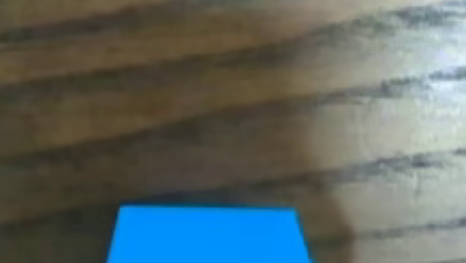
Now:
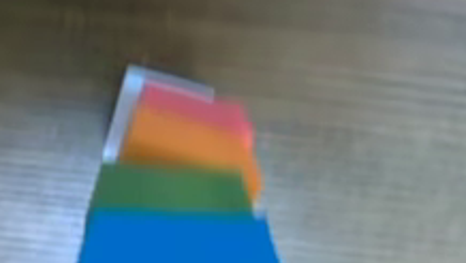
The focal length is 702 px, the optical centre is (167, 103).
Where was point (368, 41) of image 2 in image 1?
out of view
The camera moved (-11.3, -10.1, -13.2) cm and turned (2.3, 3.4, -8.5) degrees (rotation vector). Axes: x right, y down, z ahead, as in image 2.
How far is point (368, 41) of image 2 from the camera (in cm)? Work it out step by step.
Match in image 1: out of view, so can't triangulate
Estimated depth ≈ 20.3 cm
